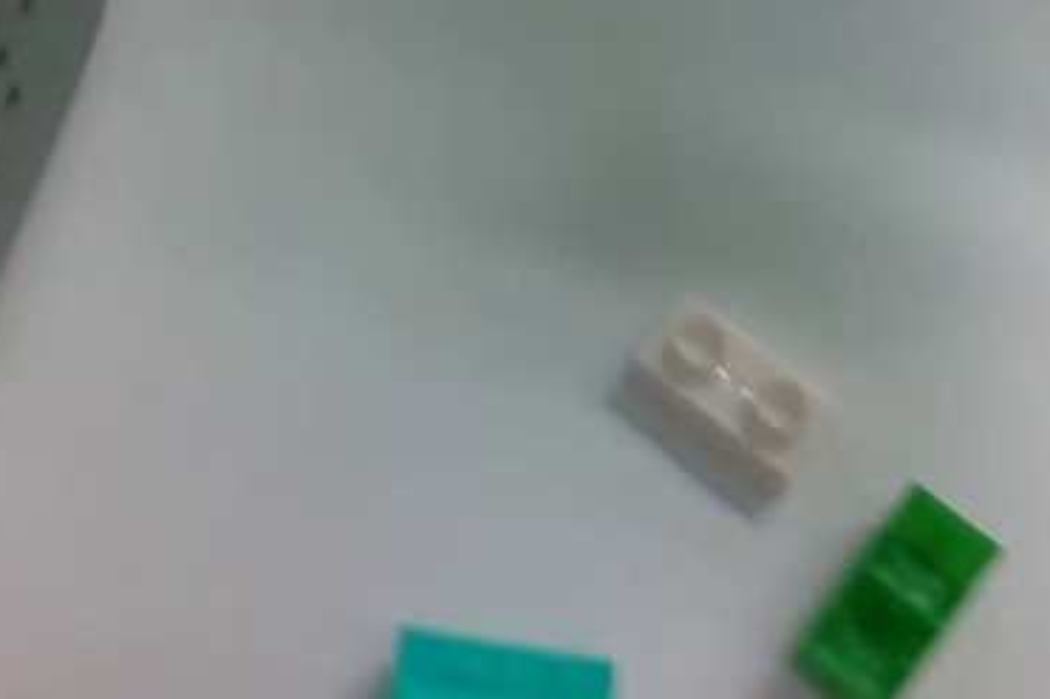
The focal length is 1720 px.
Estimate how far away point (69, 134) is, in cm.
29.9
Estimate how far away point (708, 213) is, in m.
0.298
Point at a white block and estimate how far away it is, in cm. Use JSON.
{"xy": [754, 417], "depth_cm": 27.0}
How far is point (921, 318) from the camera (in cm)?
29.1
